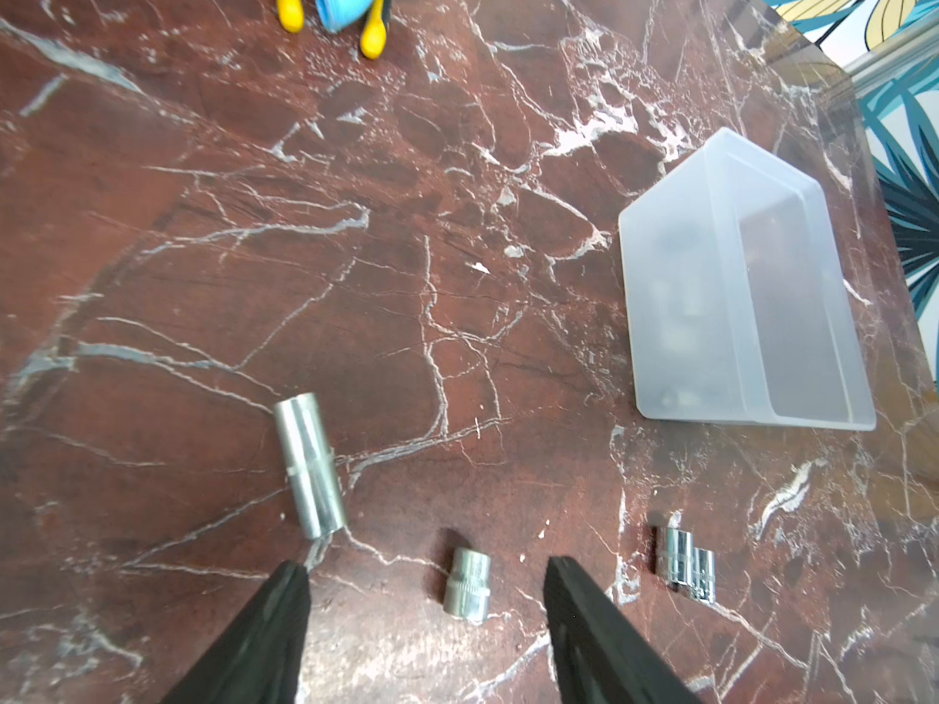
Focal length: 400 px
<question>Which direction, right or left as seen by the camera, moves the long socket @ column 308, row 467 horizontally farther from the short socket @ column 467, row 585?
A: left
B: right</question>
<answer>A</answer>
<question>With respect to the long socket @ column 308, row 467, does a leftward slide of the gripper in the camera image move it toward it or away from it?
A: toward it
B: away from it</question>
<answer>A</answer>
